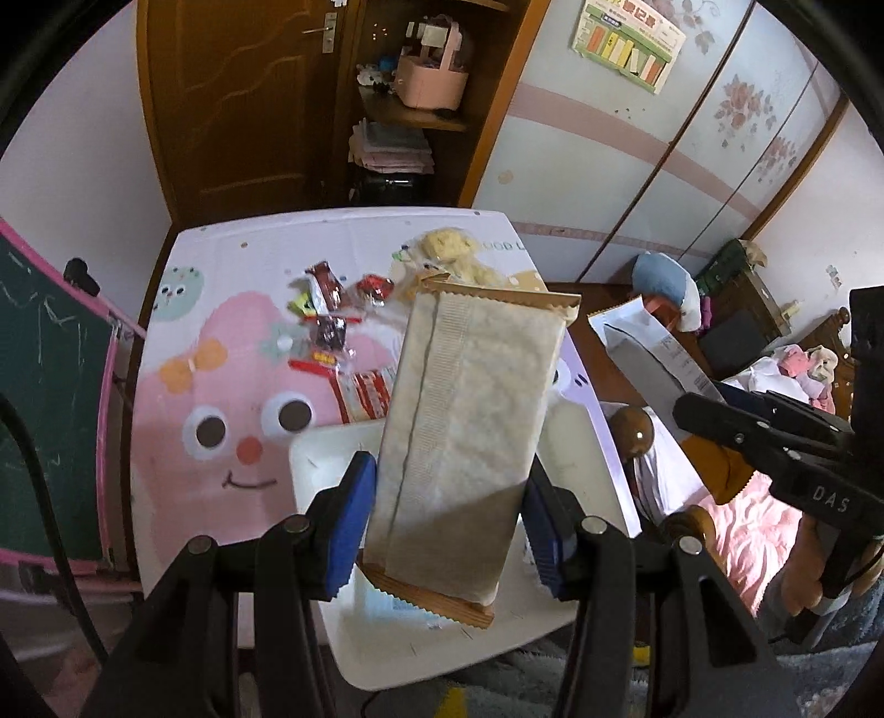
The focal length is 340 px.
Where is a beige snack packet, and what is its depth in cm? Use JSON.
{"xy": [470, 436], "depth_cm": 10.6}
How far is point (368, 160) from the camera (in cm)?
99.7
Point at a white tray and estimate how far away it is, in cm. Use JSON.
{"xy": [314, 458], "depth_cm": 33.4}
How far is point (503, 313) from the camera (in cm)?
10.5
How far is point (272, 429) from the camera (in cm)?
35.6
